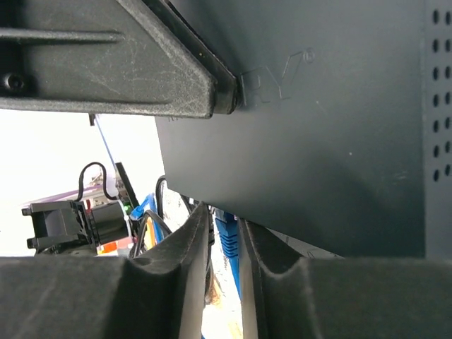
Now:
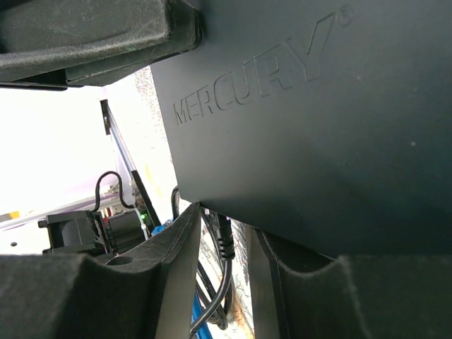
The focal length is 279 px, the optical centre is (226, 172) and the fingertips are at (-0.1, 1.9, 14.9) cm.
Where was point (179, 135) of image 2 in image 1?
[170, 130]
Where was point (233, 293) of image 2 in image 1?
[212, 277]
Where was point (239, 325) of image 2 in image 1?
[216, 309]
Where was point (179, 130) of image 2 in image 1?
[169, 126]
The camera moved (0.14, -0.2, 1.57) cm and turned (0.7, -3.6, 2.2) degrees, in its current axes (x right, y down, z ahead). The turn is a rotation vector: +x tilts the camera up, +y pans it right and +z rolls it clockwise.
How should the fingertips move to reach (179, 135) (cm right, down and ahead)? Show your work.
In image 1: (170, 130)
Lens distortion: small
Without the rotation = (170, 130) rotated by (-0.7, 3.6, -2.2) degrees = (187, 136)
Shift in x = 187 - 179 = 8 px, too small to triangulate
Depth by eye ≈ 14.8 cm
Right of the camera = (x - centre x) × depth / focal length = (179 - 226) × 14.8 / 279 = -2.5 cm
Down from the camera = (y - centre y) × depth / focal length = (135 - 172) × 14.8 / 279 = -2.0 cm
From the fingertips = (right, down, depth) - fingertips = (-2.5, -2.0, 14.8) - (-0.1, 1.9, 14.9) = (-2.4, -3.9, -0.1) cm
Is that point where the fingertips would close? no
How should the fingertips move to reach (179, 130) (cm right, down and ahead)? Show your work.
In image 1: (169, 126)
Lens distortion: small
Without the rotation = (169, 126) rotated by (-0.7, 3.6, -2.2) degrees = (186, 132)
Shift in x = 186 - 179 = 7 px, too small to triangulate
Depth by eye ≈ 14.7 cm
Right of the camera = (x - centre x) × depth / focal length = (179 - 226) × 14.7 / 279 = -2.5 cm
Down from the camera = (y - centre y) × depth / focal length = (130 - 172) × 14.7 / 279 = -2.2 cm
From the fingertips = (right, down, depth) - fingertips = (-2.5, -2.2, 14.7) - (-0.1, 1.9, 14.9) = (-2.4, -4.1, -0.2) cm
Is that point where the fingertips would close? no
